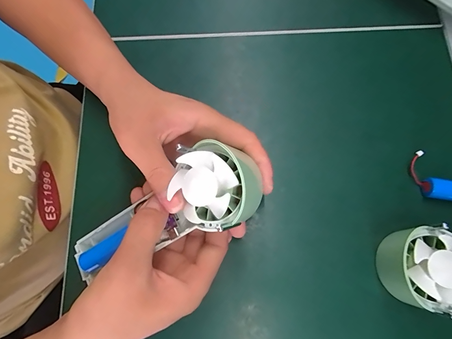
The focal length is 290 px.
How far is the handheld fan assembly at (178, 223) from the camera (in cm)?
22.9
